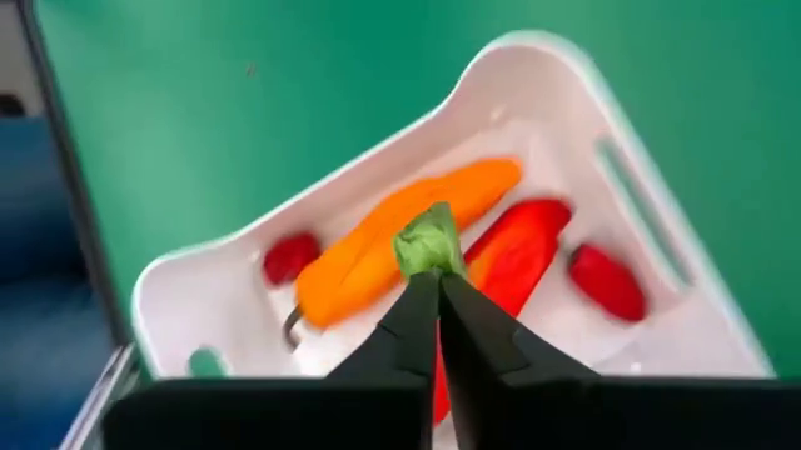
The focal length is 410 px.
(1) Looking at the red pepper near (602,276), how wide is it? Report lengths in cm. Tell me briefly.
Solution: Maybe 2.0 centimetres.
(2) Estimate depth: the red pepper near (602,276). Report lengths in cm. Tell me briefly.
Solution: Somewhere near 17.5 centimetres.
(3) Tell me how long the red pepper near (602,276) is, end to end. Report lengths in cm. Tell me briefly.
Solution: Maybe 3.8 centimetres.
(4) What depth would a depth sensor at the camera report for the white tray near (204,275)? Report lengths in cm. Tell me briefly.
Solution: Roughly 19.4 centimetres from the viewpoint.
